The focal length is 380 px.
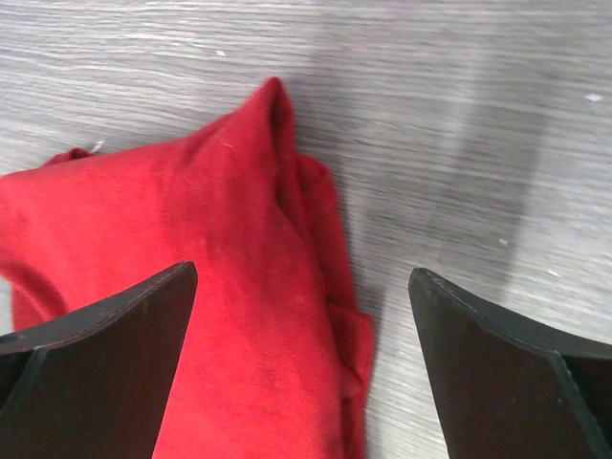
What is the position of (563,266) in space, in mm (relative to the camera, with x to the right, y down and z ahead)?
(98, 14, 142)

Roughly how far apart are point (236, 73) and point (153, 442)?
0.155 m

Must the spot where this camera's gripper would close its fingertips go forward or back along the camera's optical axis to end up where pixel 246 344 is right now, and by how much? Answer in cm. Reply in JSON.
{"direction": "forward", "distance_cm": 2.3}

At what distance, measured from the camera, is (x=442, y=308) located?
0.114 metres

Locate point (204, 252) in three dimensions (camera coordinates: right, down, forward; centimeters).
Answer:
(-4.4, 1.0, 16.1)

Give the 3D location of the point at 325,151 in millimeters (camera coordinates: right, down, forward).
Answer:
(8, -35, 170)

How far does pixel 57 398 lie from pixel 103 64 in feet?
0.669

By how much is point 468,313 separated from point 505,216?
6.8cm

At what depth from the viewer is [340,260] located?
173 millimetres

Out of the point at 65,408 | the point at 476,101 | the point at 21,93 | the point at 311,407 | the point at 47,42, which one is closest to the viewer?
the point at 65,408

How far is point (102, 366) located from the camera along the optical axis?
0.271 ft

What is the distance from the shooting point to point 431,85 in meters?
0.145

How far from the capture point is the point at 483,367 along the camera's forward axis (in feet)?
0.286

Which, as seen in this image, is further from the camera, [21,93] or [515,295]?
[21,93]

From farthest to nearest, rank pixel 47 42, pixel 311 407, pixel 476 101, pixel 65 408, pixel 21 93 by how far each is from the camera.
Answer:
1. pixel 21 93
2. pixel 47 42
3. pixel 311 407
4. pixel 476 101
5. pixel 65 408

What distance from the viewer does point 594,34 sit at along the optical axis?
0.122 metres

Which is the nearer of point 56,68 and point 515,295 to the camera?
point 515,295

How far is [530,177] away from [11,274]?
0.975 feet

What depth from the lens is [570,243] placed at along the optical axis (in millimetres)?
139

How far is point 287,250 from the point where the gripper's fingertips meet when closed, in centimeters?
1.2

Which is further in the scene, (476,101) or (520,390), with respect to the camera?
(476,101)

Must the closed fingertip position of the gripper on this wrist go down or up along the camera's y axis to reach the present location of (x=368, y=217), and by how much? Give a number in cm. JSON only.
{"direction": "up", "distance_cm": 2.3}

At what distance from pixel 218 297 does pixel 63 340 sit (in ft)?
0.307

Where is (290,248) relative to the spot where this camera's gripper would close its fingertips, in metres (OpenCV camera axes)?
(-0.004, -0.010, 0.005)

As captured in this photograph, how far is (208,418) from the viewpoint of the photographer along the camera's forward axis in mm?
200

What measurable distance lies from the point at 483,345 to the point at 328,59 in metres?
0.127

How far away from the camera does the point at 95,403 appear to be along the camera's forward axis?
8.0 cm
